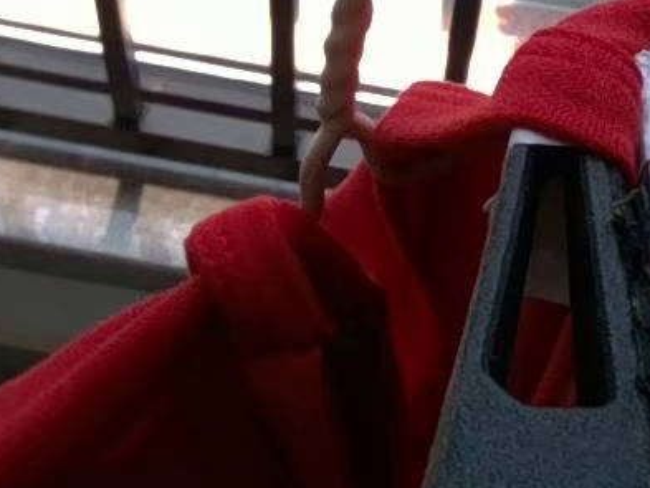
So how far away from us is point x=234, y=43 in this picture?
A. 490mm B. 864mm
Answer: B
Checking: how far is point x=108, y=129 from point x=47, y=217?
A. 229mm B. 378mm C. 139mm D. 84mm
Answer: D
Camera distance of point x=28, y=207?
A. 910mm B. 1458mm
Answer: A
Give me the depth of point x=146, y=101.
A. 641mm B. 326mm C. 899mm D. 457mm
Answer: C
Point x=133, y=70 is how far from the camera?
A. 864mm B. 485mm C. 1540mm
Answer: A
